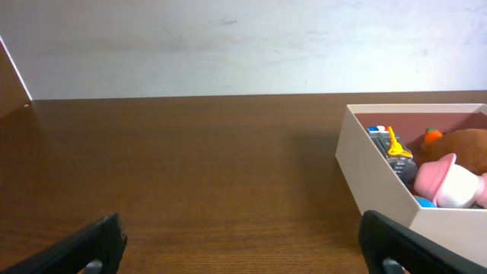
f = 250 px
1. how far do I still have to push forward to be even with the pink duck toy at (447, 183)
Around 12.9 cm forward.
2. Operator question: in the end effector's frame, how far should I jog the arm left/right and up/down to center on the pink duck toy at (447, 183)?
The gripper should go 20.3 cm right and 7.7 cm down.
